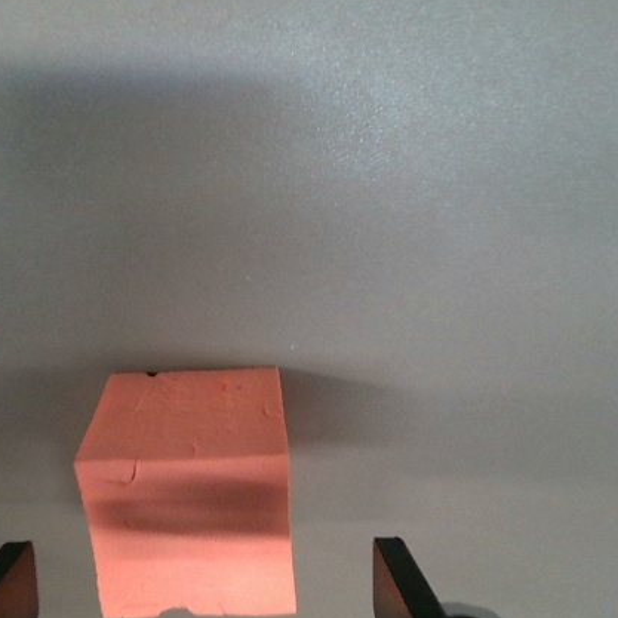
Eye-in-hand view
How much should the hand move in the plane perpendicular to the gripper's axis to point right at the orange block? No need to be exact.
You'd go 5 millimeters to the left and 17 millimeters up.
